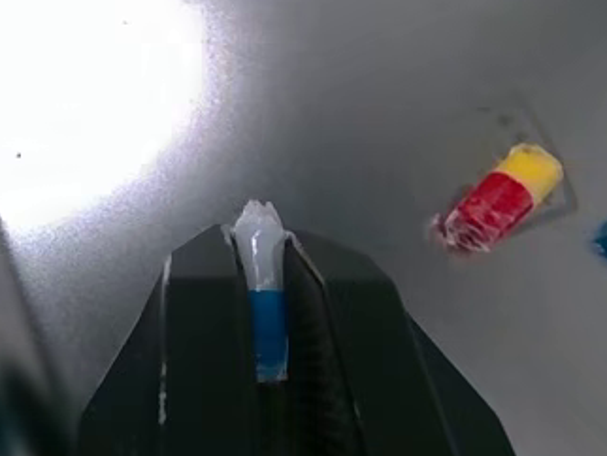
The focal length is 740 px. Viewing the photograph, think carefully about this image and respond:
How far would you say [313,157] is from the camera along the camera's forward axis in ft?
0.372

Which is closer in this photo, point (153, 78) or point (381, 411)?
point (381, 411)

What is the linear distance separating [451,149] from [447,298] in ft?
0.077

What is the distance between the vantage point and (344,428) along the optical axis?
0.219 feet

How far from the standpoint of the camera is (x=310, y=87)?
11.6 cm

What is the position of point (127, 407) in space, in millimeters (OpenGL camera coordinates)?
(-17, -17, -67)

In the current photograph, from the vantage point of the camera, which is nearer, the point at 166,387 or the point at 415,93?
the point at 166,387

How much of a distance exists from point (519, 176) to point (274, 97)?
0.039 m

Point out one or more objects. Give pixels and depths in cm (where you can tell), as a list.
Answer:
- blue-white capsule (259, 294)
- red-yellow capsule (498, 198): 11.5 cm

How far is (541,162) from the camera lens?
0.119 meters

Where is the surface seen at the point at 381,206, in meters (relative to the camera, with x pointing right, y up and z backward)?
(0.011, 0.003, -0.114)

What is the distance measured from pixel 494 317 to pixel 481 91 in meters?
0.036

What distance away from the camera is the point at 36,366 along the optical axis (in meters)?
0.098

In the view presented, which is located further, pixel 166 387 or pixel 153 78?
pixel 153 78

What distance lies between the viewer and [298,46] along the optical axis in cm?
11.7

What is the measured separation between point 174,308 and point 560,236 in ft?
0.228

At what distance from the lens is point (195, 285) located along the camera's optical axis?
8.0 cm

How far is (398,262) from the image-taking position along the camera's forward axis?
11.3 cm
